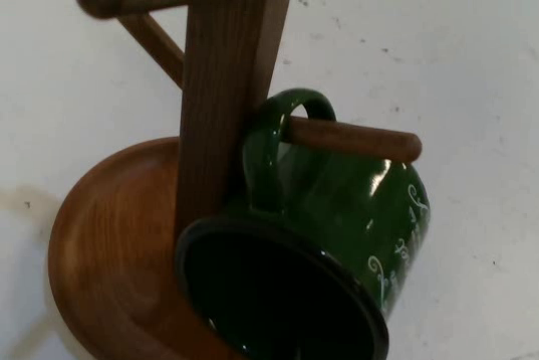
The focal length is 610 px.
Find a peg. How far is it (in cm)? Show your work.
Position in the image: (351, 139)
Endpoints: (289, 128), (421, 150)
Size in pixels = sqrt((421 - 289)^2 + (150 - 128)^2) = 134 px
Actual size: about 4.6 cm
Depth = focal length * actual size / size in pixels = 610 * 4.6 / 134 = 20.9 cm
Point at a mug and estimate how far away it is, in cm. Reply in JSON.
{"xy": [331, 261], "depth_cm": 20.3}
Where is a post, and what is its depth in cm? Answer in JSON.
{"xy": [226, 101], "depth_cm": 19.7}
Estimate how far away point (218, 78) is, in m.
0.190
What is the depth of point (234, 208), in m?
0.218
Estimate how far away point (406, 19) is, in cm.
47.6
